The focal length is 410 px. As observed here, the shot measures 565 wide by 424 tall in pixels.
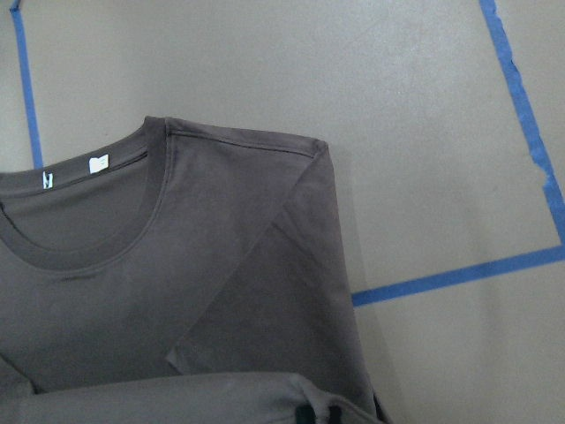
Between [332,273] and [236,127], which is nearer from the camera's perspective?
[332,273]

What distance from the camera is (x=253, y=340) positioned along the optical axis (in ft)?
1.012

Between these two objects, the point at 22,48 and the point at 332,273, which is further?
the point at 22,48

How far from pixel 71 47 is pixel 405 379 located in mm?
403

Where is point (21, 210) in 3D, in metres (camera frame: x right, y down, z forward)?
(-0.240, 0.000, 0.372)

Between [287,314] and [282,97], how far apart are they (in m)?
0.170

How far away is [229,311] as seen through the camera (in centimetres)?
31.5

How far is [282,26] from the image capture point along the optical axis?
334 mm

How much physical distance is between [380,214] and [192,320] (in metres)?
0.167

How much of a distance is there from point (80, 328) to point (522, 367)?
33.8cm

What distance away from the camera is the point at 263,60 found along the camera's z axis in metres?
0.334

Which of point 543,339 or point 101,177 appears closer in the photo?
point 543,339

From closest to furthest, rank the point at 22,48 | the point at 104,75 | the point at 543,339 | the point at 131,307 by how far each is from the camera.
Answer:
the point at 543,339 < the point at 131,307 < the point at 104,75 < the point at 22,48

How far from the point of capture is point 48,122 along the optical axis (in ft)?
1.235

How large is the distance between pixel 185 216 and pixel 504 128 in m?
0.247

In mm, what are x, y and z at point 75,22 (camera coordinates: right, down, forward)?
(-195, -176, 381)

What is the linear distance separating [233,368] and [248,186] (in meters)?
0.140

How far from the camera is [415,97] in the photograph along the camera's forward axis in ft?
0.995

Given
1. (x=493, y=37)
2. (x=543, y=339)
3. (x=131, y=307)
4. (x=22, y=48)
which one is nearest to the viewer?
(x=543, y=339)

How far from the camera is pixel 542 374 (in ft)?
0.869

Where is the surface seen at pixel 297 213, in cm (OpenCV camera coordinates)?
(1.0, 0.2, 31.1)

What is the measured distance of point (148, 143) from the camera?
34.8cm

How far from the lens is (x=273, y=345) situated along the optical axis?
30.5 cm
